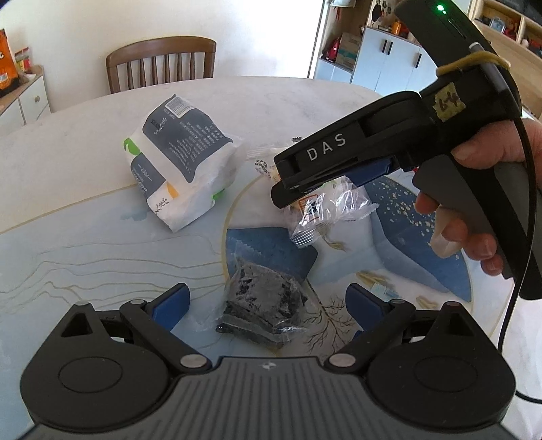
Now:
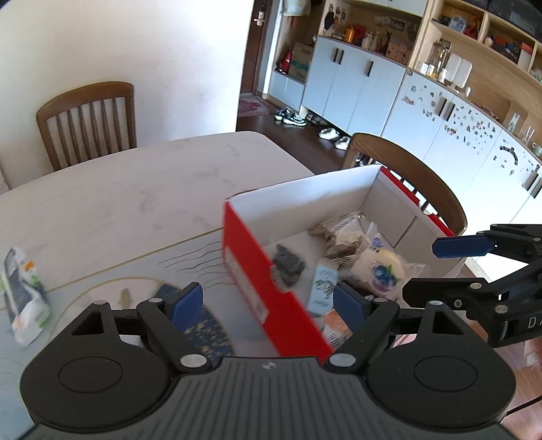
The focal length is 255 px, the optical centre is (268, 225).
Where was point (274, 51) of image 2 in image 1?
[321, 40]
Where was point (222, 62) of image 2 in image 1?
[296, 34]
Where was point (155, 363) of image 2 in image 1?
on the gripper
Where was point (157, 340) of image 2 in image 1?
on the gripper
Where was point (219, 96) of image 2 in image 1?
[291, 67]
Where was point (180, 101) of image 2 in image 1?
[255, 66]
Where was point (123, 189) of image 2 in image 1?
[273, 97]
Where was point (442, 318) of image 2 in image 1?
on the gripper
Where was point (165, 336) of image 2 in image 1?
on the gripper
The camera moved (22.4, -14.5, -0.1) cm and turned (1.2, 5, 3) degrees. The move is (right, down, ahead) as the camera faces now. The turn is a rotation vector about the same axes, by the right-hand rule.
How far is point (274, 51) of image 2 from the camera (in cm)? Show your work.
Match in image 1: (321, 40)
Lens distortion: too large to triangulate
Depth: about 243.0 cm
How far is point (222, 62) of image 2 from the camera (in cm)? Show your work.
Match in image 1: (296, 34)
Lens distortion: too large to triangulate
Depth: about 101.9 cm
